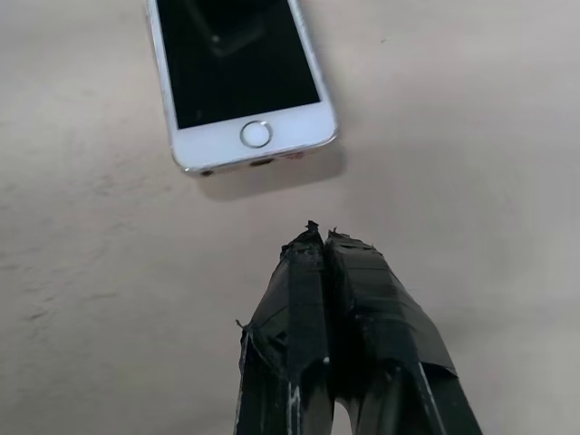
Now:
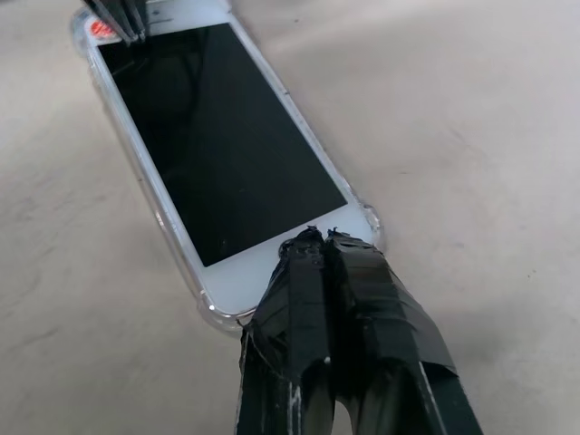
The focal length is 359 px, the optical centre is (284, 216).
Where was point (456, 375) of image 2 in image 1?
on the gripper
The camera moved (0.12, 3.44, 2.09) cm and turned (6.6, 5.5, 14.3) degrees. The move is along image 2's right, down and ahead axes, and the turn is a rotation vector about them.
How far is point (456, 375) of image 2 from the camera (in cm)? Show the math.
In image 1: it moves with the camera, so can't triangulate
Depth ~ 5.4 cm
